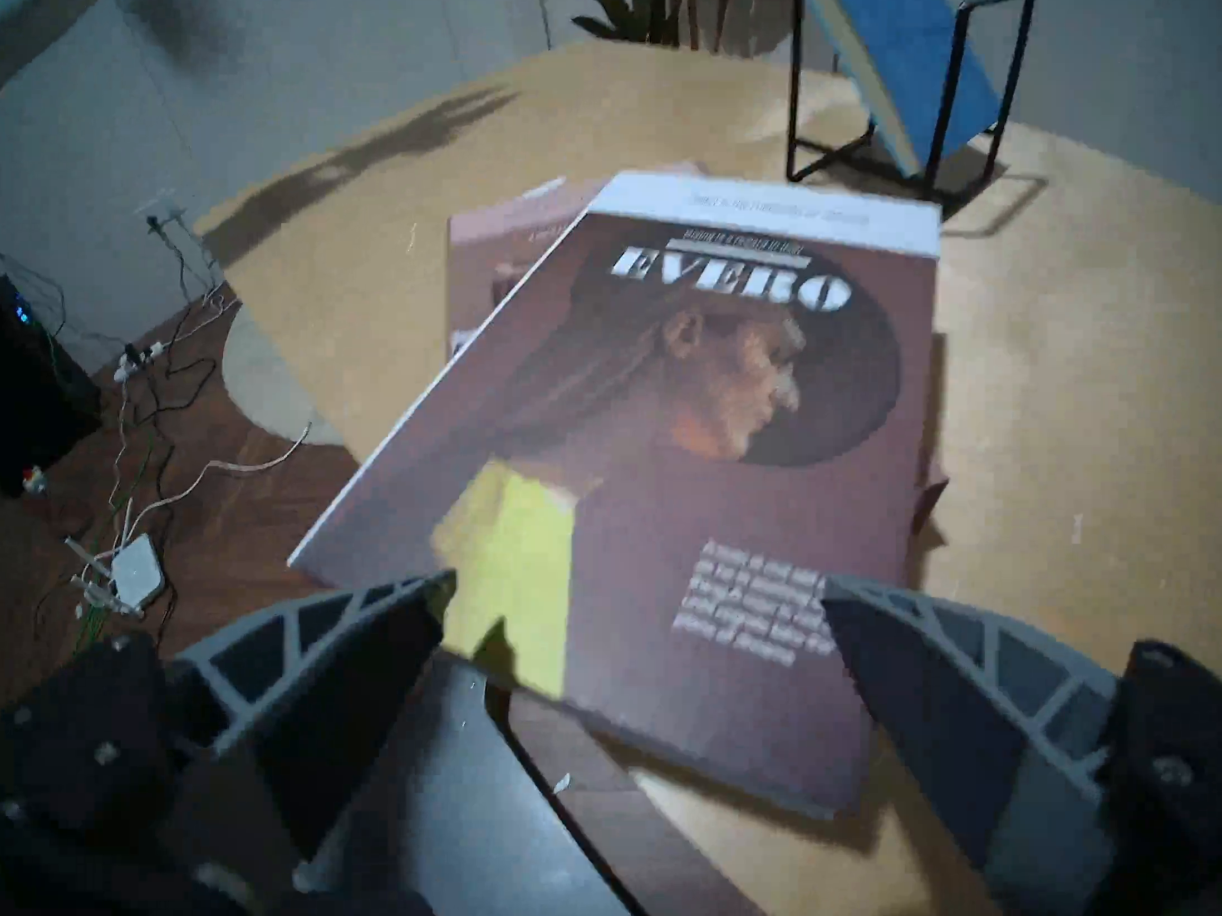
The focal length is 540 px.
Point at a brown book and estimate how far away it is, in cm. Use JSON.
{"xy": [673, 433], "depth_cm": 16.9}
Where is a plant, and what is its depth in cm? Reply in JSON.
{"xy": [648, 19], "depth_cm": 128.0}
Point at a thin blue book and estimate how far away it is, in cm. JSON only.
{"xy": [881, 8], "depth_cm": 29.5}
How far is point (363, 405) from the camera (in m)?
0.30
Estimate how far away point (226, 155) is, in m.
1.77
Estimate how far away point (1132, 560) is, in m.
0.19
